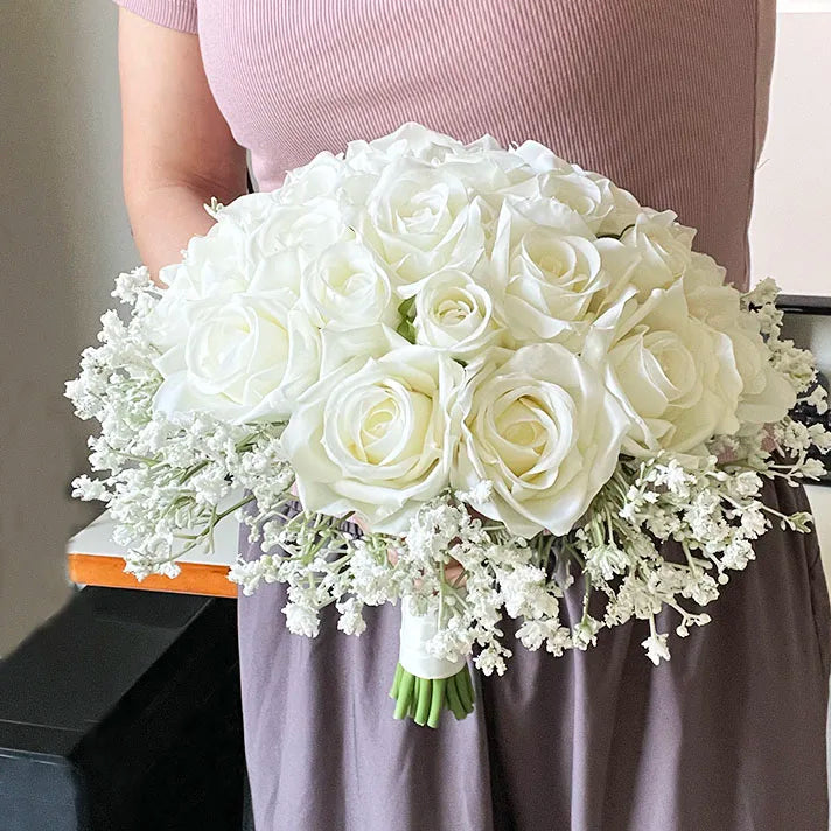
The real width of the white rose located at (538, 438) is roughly eight centimetres.
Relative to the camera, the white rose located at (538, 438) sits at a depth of sixty-five centimetres.
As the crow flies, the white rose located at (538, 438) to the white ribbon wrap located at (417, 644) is seventeen centimetres.
